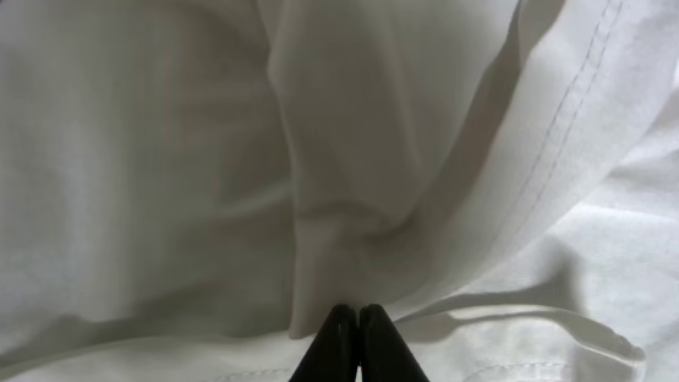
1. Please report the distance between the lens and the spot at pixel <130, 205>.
0.107 m.
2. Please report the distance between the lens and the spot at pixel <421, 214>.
0.111 m.
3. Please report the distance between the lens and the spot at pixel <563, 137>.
0.110 m.
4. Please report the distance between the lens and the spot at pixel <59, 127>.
0.103 m.
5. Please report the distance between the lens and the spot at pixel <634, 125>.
0.111 m.
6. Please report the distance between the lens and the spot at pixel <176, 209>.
0.107 m.
